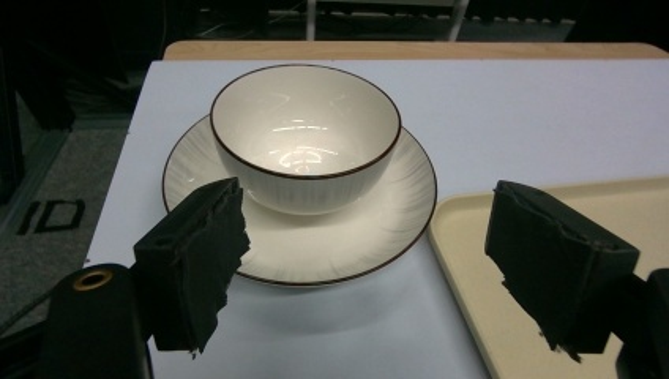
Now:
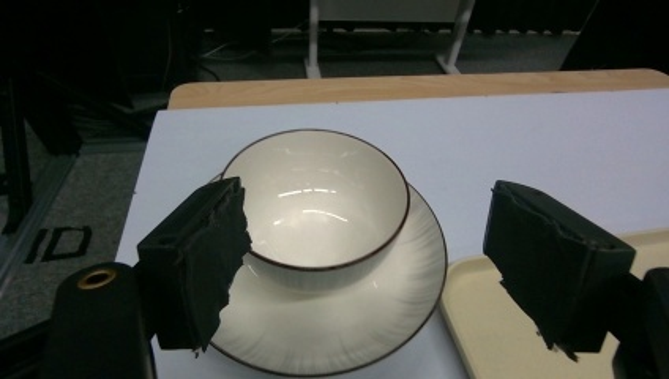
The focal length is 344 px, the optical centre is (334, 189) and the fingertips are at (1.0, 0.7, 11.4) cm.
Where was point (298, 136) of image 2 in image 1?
[291, 72]
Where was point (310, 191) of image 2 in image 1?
[303, 128]
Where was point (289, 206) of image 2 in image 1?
[283, 139]
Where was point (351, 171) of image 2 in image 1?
[343, 107]
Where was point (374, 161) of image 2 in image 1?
[367, 95]
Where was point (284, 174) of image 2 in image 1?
[277, 110]
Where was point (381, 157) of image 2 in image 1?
[373, 90]
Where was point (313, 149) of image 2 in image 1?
[306, 85]
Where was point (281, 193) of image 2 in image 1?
[275, 128]
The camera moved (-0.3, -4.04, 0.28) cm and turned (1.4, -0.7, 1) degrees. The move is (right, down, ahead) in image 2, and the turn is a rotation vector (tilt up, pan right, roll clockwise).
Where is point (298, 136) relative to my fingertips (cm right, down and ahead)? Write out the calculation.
Match in image 1: (291, 72)
Lens distortion: small
Corrected for the turn = (291, 72) rotated by (-1.4, 0.7, -1) degrees = (294, 82)
Shift in y = 82 − 136 = -54 px
Pixels from centre = 82 − 189 = -107 px
Depth = (focal length × move down − pixels from centre × move ahead) / shift = (344 × (-4.04) − (-107) × 0.28) / (-54) = (-1389.76 − (-29.96)) / (-54) = -1359.8 / (-54) = 25.2 cm
Right of the camera = (x − centre x) × depth / focal length = (298 − 334) × 25.2 / 344 = -2.6 cm
Down from the camera = (y − centre y) × depth / focal length = (136 − 189) × 25.2 / 344 = -3.9 cm
From the fingertips = (right, down, depth) − fingertips = (-2.6, -3.9, 25.2) − (1.0, 0.7, 11.4) = (-3.6, -4.6, 13.8) cm
Between the fingers? no
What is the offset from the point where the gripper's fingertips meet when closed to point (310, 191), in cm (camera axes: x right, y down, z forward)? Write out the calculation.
Match in image 1: (303, 128)
Lens distortion: small
Corrected for the turn = (303, 128) rotated by (-1.4, 0.7, -1) degrees = (306, 137)
Shift in y = 137 − 191 = -54 px
Pixels from centre = 137 − 189 = -52 px
Depth = (focal length × move down − pixels from centre × move ahead) / shift = (344 × (-4.04) − (-52) × 0.28) / (-54) = (-1389.76 − (-14.56)) / (-54) = -1375.2 / (-54) = 25.5 cm
Right of the camera = (x − centre x) × depth / focal length = (310 − 334) × 25.5 / 344 = -1.8 cm
Down from the camera = (y − centre y) × depth / focal length = (191 − 189) × 25.5 / 344 = 0.1 cm
From the fingertips = (right, down, depth) − fingertips = (-1.8, 0.1, 25.5) − (1.0, 0.7, 11.4) = (-2.8, -0.6, 14.1) cm
Between the fingers? no
